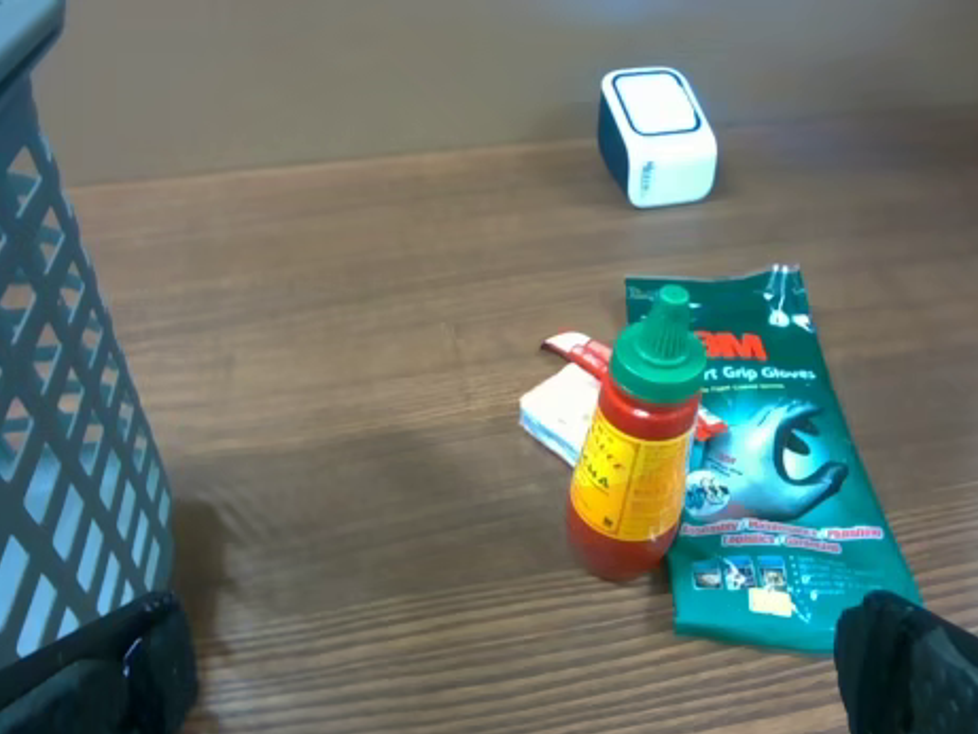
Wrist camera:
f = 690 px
Q1. To line the packet @ (786, 550) up horizontally with the sauce bottle @ (624, 501) in the image, which way should it slide, left or right?
A1. left

Q2. If the picture were rotated 270 degrees clockwise, would the packet @ (786, 550) appear below or above the sauce bottle @ (624, 501)?
A2. above

Q3. Measuring in pixels up from the bottom edge of the photo, is the green lid @ (658, 361) at a lesser height than the packet @ (786, 550)?
A3. no

